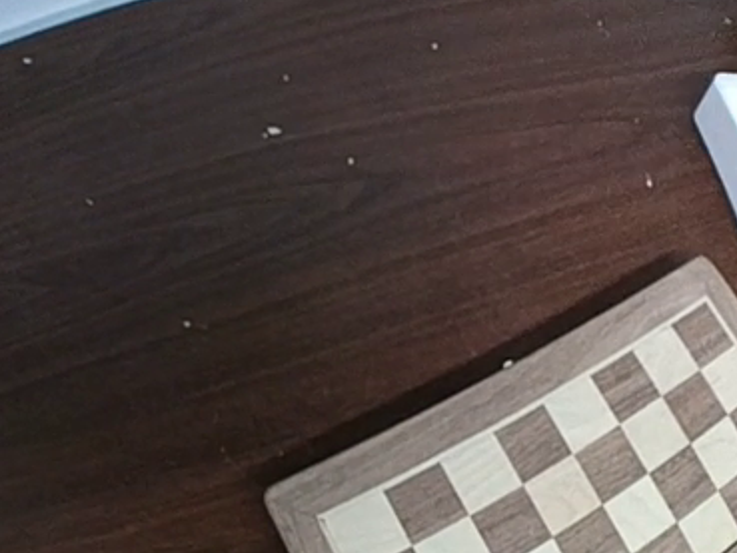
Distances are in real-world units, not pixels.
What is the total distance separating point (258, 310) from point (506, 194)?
16.8 cm

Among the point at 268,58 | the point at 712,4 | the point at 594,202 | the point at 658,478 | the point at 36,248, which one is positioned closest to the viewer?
the point at 658,478

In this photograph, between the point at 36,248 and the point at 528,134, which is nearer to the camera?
the point at 36,248

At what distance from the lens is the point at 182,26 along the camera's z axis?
1.546ft

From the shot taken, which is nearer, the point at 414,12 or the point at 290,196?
the point at 290,196

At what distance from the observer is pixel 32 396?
33.9 centimetres

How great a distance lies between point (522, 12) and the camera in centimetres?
49.1

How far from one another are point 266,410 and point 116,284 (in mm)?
118

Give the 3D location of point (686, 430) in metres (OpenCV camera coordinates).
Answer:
(0.169, 0.079, 0.323)

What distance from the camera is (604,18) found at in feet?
1.63

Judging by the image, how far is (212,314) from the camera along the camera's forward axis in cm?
36.6

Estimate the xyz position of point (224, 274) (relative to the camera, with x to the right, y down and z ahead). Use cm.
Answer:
(-8.2, -0.1, 37.8)

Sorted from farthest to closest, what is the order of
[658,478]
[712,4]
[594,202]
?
[712,4], [594,202], [658,478]

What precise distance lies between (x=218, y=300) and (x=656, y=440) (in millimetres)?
249

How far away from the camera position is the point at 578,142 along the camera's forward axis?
1.424ft

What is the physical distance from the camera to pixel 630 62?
47.4 centimetres

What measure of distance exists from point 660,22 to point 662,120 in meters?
0.11

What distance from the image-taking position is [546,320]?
0.38m

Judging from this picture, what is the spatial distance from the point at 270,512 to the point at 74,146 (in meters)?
0.27

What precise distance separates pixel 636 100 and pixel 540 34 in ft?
0.29

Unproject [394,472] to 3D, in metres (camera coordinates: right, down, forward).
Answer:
(0.013, 0.092, 0.308)

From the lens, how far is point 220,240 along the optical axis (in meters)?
0.39

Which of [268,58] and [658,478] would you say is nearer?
[658,478]
